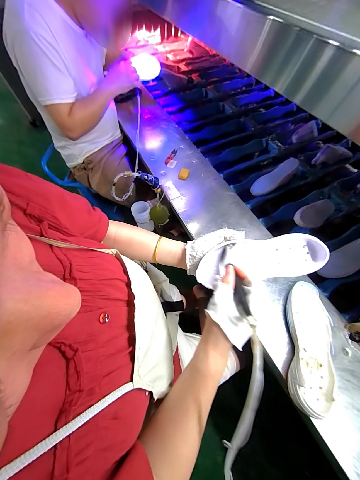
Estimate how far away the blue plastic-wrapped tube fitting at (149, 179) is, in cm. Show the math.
Opposite edges: (138, 171), (159, 188)
Real size ≈ 9.5 cm
Apparent size = sqrt((159 - 138)^2 + (188 - 171)^2) = 27 px
Focal length ≈ 180 px
Distance from the camera = focal length * real size / apparent size = 180 * 9.5 / 27 = 63.3 cm
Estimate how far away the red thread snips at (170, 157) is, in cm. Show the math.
Opposite edges: (176, 149), (165, 164)
Real size ≈ 8.2 cm
Apparent size = sqrt((176 - 165)^2 + (164 - 149)^2) = 19 px
Distance from the camera = focal length * real size / apparent size = 180 * 8.2 / 19 = 77.7 cm
